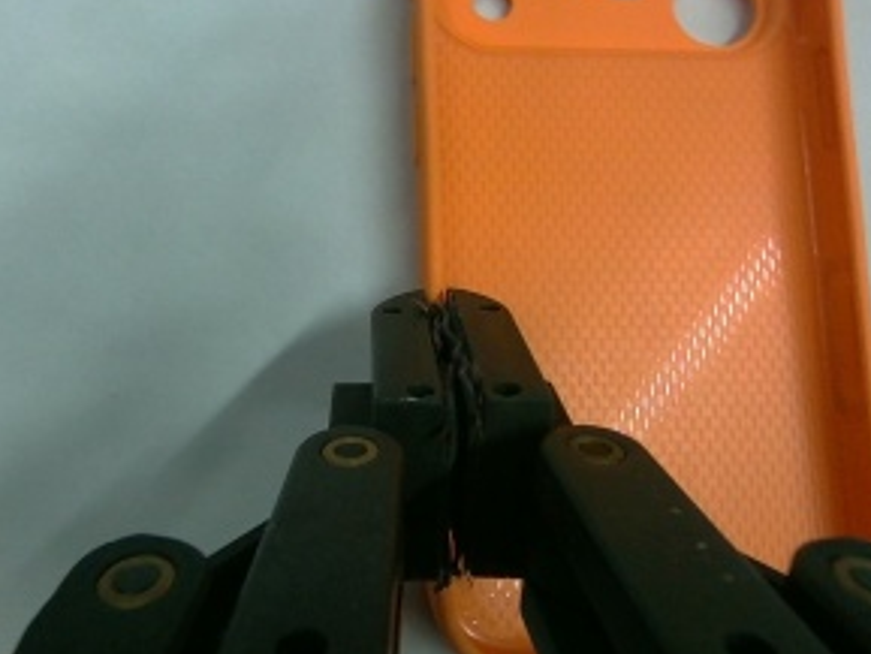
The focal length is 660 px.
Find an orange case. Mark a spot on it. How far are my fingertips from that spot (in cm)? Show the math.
Where the fingertips would meet: at (429, 369), depth ≈ 11.4 cm
Orange case: at (637, 167), depth ≈ 10.4 cm
Forward = object depth - fingertip depth = 10.4 - 11.4 = -1.0 cm
Right of the fingertips ≈ 3.2 cm
Down from the fingertips ≈ -3.3 cm
Distance = √(forward² + right² + down²) = √((-1.0)² + 3.2² + (-3.3)²) = 4.7 cm
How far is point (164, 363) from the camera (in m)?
0.110
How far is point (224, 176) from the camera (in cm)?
11.5
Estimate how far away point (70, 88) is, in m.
0.115
